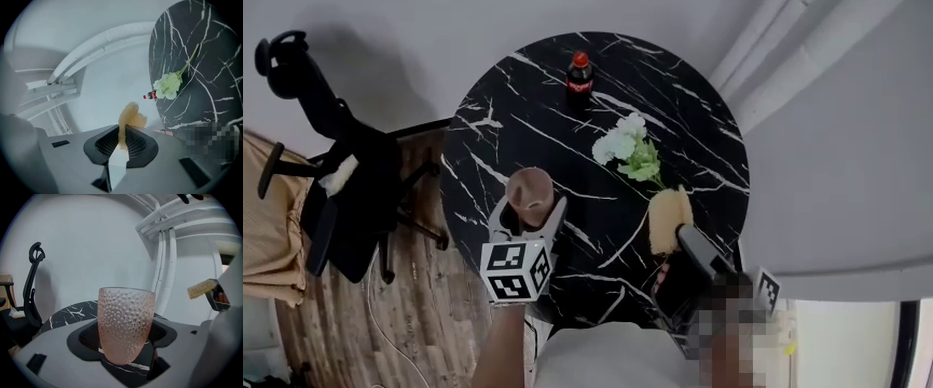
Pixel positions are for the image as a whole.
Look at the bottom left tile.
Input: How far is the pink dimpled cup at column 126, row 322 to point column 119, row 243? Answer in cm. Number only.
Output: 94.1
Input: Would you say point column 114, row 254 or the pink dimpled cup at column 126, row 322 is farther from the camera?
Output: point column 114, row 254
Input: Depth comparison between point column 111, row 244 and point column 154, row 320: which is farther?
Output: point column 111, row 244
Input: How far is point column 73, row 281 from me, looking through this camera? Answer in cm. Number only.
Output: 55.3
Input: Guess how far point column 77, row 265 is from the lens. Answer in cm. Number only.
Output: 53.2
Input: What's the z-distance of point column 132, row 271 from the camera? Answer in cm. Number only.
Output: 86.0
